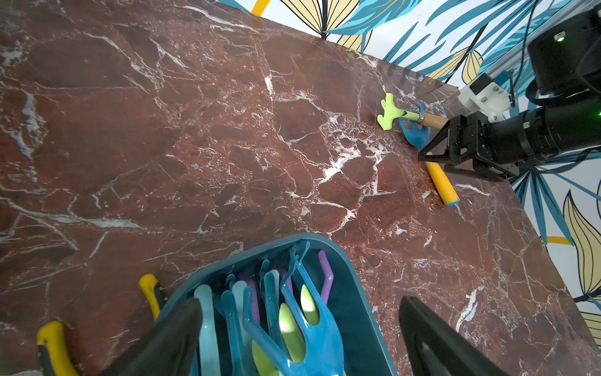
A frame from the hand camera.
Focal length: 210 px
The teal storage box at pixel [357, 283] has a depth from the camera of 191 mm.
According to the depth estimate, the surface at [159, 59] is 276 mm from the camera.
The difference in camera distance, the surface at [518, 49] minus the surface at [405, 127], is 143 mm.
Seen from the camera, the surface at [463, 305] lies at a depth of 326 mm.
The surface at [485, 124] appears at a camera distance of 298 mm.
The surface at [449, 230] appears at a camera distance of 383 mm.
